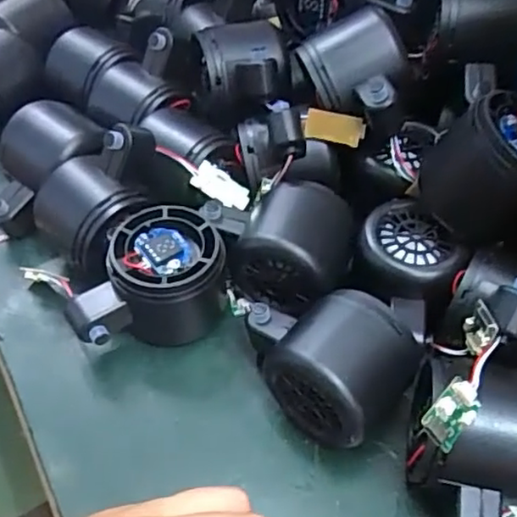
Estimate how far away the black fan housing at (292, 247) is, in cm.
33.7
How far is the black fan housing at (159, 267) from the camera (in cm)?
33.6
